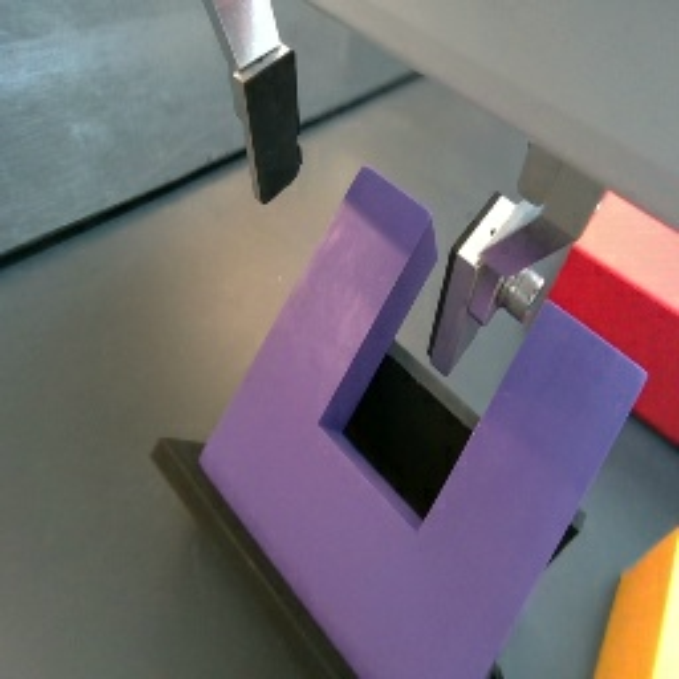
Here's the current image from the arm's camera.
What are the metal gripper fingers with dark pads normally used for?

They are normally used for grasping and holding objects.

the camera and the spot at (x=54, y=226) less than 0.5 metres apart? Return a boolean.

true

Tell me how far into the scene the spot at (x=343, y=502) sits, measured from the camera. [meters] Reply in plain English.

I'd estimate 0.128 metres.

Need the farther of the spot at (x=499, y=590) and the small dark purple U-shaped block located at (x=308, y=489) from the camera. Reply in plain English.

Probably the small dark purple U-shaped block located at (x=308, y=489).

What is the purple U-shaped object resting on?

The purple U-shaped object is resting on a black base.

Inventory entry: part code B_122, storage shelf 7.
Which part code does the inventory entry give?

The inventory entry gives the part code B_122.

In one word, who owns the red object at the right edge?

Unknown

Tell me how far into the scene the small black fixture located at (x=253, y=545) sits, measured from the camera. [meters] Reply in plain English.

0.131 metres or so.

